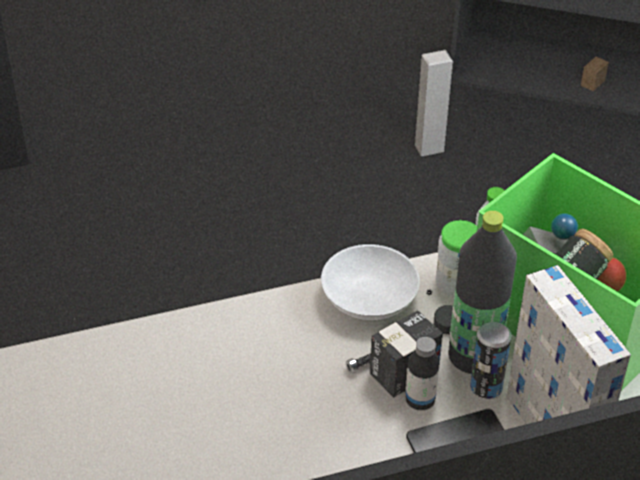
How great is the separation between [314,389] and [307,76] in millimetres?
1906

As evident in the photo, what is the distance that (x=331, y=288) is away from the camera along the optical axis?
227.8cm

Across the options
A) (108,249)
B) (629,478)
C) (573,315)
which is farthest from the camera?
(108,249)

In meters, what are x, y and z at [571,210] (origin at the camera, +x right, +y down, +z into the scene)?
(0.430, -0.050, 2.265)

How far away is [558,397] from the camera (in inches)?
77.15

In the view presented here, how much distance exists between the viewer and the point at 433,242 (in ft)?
11.17

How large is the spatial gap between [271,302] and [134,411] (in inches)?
12.58

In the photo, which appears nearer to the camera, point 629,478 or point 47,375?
point 629,478

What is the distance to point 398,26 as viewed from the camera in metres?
4.09

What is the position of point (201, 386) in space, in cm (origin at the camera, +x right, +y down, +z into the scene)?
(-19.2, 23.7, 214.5)

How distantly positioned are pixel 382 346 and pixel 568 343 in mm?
328

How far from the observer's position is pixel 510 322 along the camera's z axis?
7.277 feet

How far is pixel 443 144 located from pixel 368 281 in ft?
4.57

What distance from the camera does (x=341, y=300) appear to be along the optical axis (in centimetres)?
227.4

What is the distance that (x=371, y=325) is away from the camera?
2244 mm

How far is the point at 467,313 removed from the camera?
81.84 inches

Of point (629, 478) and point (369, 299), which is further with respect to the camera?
point (369, 299)
